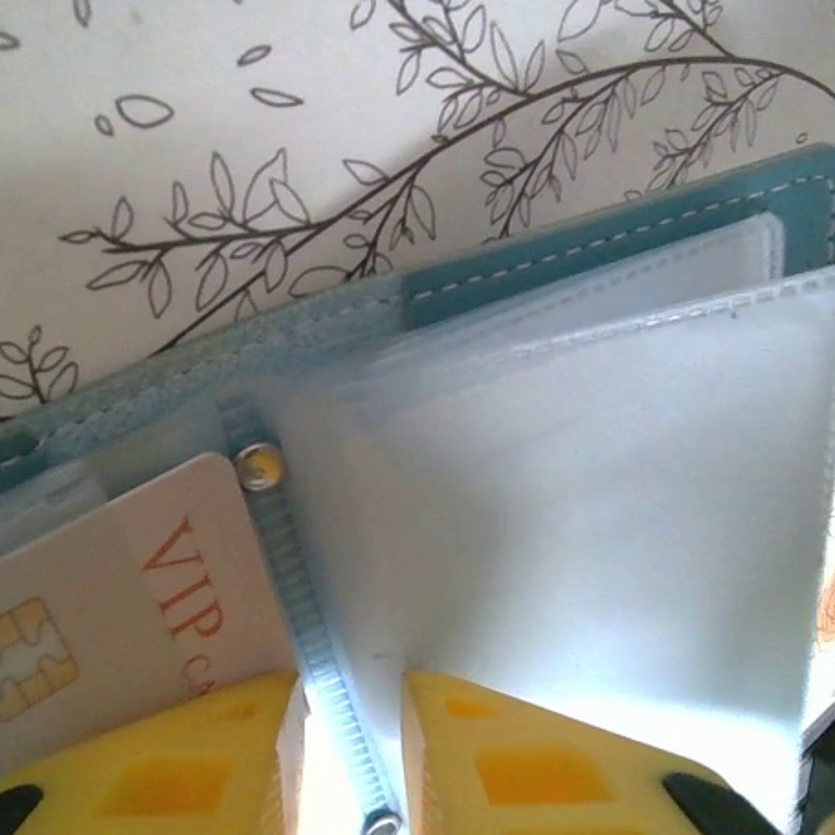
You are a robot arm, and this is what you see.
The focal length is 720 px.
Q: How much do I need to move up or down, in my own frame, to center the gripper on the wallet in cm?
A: 3.2 cm up.
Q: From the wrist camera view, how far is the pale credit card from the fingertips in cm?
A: roughly 3.4 cm
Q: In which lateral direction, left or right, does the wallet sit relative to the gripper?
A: Right for the wallet.
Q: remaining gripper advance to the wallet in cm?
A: I'd say 0.5 cm.
